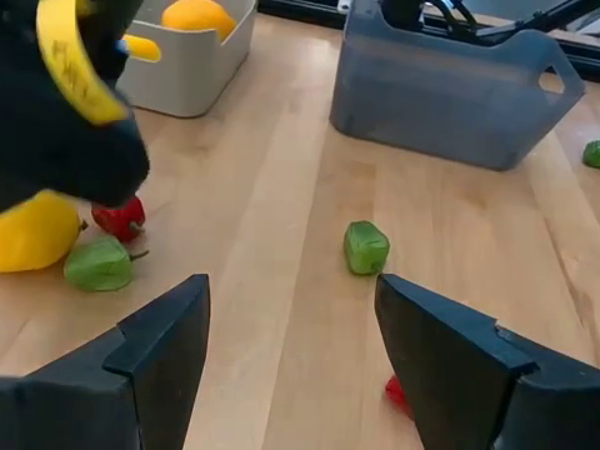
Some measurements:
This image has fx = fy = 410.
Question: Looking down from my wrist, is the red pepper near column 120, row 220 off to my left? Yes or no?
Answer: Yes.

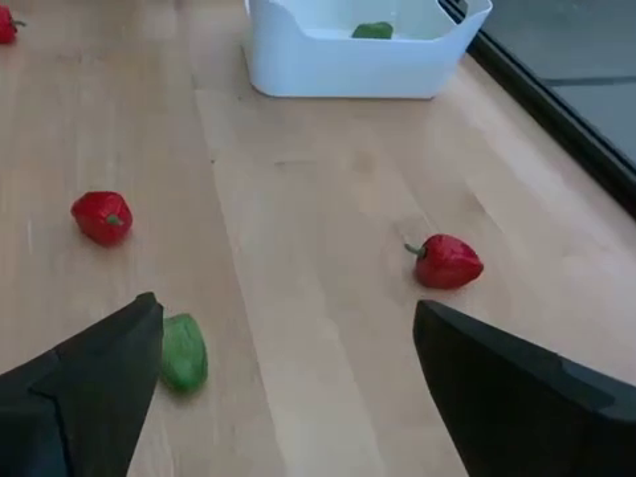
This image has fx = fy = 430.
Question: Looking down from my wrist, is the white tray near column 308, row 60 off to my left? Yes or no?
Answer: No.

